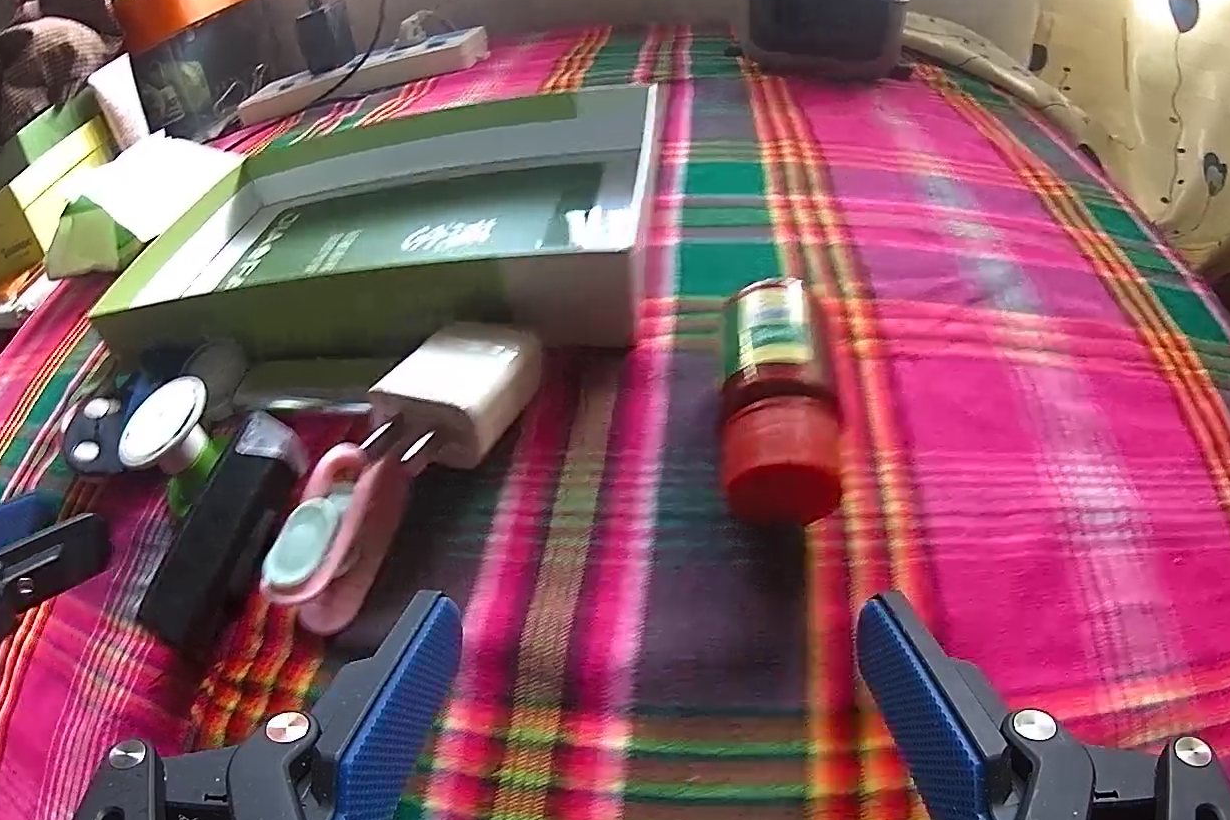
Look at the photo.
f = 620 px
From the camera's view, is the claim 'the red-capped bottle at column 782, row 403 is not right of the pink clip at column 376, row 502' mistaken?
yes
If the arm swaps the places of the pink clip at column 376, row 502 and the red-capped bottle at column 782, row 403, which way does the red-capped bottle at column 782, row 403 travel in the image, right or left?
left
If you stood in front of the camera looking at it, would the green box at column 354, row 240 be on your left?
no
